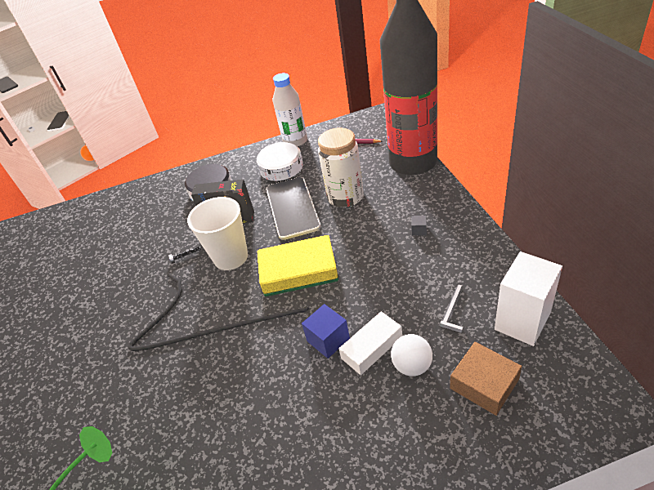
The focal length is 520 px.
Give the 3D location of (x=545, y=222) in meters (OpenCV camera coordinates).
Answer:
(0.549, -0.056, 1.295)

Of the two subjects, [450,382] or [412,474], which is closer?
[412,474]

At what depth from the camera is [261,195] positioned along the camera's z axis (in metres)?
0.949

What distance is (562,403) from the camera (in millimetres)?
591

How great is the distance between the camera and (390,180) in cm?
92.5

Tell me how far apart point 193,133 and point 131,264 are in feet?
6.259

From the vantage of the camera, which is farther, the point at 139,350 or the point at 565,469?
the point at 139,350

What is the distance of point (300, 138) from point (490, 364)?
24.04 inches

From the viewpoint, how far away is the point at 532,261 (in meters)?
0.624

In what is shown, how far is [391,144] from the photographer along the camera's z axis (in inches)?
35.65

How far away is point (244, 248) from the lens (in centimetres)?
82.0

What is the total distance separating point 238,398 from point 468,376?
286mm

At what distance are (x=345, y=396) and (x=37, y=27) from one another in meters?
2.151

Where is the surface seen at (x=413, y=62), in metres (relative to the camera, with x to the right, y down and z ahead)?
(0.130, -0.275, 0.777)

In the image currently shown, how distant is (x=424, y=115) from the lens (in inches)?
33.26

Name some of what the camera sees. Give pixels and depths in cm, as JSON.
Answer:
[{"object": "sponge", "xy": [297, 265], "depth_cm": 76.6}, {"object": "can", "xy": [279, 162], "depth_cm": 95.4}, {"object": "cube", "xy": [326, 331], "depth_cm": 66.1}, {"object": "bottle", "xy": [288, 111], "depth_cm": 98.9}]

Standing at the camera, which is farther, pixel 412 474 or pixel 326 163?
pixel 326 163

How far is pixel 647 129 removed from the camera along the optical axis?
0.890m
